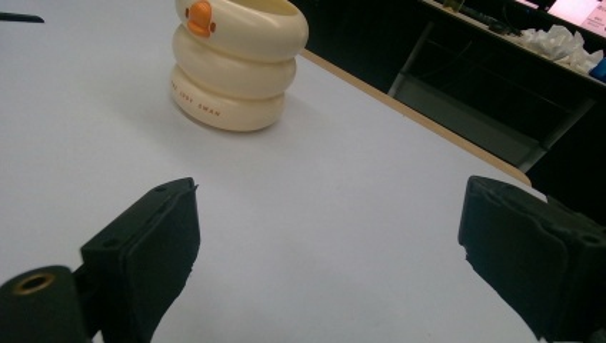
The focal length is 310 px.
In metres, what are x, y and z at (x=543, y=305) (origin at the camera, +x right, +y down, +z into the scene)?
(0.051, 0.028, 0.065)

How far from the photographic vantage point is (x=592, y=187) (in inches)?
57.17

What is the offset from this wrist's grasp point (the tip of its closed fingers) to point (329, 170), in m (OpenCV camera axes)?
(0.015, -0.007, 0.163)

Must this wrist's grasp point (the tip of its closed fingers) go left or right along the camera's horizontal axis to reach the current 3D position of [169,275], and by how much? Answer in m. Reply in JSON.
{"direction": "left", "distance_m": 0.041}

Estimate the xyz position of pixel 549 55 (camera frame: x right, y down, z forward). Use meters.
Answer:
(0.817, -0.385, 1.019)

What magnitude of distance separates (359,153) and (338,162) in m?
0.036

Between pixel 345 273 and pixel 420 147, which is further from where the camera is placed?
pixel 420 147

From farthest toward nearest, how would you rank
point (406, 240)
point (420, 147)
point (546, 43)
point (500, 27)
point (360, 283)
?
1. point (500, 27)
2. point (546, 43)
3. point (420, 147)
4. point (406, 240)
5. point (360, 283)

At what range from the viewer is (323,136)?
0.315 meters

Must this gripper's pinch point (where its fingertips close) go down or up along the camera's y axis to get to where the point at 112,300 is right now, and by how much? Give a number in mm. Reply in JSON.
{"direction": "down", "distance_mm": 18}

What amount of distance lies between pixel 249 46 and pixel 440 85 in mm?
1704

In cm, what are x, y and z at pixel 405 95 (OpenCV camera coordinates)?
(57.4, -42.6, 173.4)

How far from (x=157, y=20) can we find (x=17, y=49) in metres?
0.175

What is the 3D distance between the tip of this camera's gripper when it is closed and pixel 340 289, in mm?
102

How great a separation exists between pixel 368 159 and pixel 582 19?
151.7 cm

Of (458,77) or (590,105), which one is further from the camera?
(458,77)

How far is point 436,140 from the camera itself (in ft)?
1.327

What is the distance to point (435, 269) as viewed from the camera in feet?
0.748

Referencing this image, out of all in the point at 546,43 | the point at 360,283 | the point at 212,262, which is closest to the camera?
the point at 212,262

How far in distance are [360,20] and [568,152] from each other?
1298 mm

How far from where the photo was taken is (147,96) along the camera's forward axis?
0.268 meters

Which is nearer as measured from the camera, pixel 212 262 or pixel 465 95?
pixel 212 262

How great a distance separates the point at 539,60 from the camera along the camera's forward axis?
3.120ft

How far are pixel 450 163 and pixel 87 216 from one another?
357mm

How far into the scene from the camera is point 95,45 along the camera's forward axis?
30.1 cm

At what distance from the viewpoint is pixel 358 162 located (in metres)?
0.301

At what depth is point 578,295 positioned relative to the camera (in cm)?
5.9
